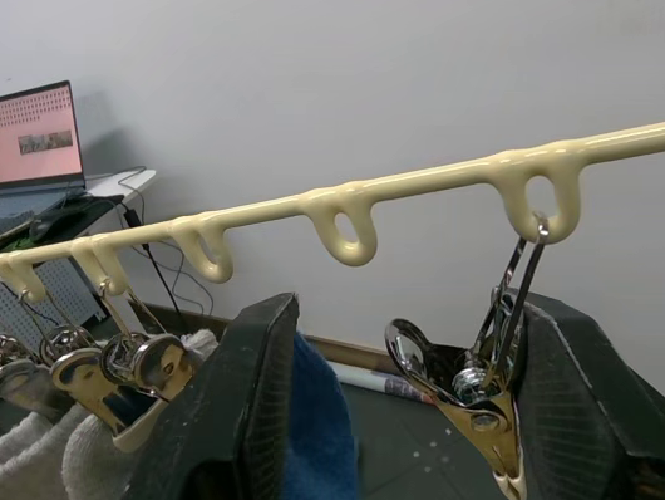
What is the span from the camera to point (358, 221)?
0.312ft

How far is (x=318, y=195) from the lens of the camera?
0.321ft

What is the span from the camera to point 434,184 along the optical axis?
0.092m

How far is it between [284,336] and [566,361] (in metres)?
0.046

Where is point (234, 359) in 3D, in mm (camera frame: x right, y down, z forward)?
(-15, 16, 74)

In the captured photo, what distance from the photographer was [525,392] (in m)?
0.088

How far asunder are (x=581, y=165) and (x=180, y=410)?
0.074 meters

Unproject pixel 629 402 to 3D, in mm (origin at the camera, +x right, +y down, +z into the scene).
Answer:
(39, 20, 62)

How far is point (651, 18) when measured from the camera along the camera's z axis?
2.043 ft

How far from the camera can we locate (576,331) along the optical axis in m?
0.075

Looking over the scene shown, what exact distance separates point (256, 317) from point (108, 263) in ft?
0.197

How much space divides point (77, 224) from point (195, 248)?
946 millimetres

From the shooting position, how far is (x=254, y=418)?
6.6cm

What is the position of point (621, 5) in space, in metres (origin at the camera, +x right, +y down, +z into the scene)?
(0.387, -0.327, 0.631)

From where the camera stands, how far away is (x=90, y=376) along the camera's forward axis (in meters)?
0.134

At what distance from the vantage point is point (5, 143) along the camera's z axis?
117.2 centimetres
